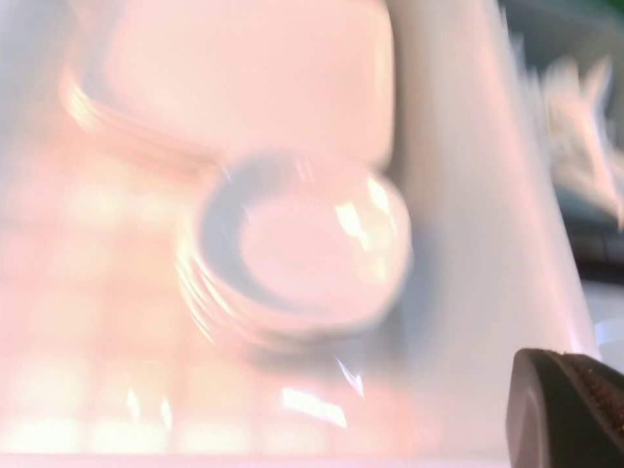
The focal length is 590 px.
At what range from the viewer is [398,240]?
1.152 feet

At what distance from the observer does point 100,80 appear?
0.404 meters

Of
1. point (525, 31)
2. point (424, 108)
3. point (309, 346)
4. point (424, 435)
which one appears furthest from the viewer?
point (525, 31)

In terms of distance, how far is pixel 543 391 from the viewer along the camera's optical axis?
9.4 centimetres

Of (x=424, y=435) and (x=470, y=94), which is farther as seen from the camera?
(x=470, y=94)

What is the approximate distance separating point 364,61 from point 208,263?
28.8 centimetres

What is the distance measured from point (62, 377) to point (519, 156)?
0.990 ft

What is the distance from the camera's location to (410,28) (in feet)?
1.846

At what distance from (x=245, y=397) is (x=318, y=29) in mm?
324

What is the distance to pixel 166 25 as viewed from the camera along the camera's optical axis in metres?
0.463

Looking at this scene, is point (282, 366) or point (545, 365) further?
point (282, 366)

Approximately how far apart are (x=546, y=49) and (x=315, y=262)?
0.446 meters

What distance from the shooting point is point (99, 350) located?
355mm

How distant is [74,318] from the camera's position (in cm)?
36.1

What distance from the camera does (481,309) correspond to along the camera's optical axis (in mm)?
352

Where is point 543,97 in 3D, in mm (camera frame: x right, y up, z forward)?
(215, 127, 542)

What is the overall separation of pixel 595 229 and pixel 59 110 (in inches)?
16.57

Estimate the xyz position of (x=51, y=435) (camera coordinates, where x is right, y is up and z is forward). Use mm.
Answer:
(-140, -109, 323)

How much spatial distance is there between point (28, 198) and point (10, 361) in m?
0.114

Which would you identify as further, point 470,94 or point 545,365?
point 470,94

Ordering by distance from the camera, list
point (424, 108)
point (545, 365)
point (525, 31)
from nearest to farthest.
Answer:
1. point (545, 365)
2. point (424, 108)
3. point (525, 31)

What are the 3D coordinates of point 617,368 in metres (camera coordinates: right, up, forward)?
(0.246, -0.108, 0.465)

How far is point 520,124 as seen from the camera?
1.252ft
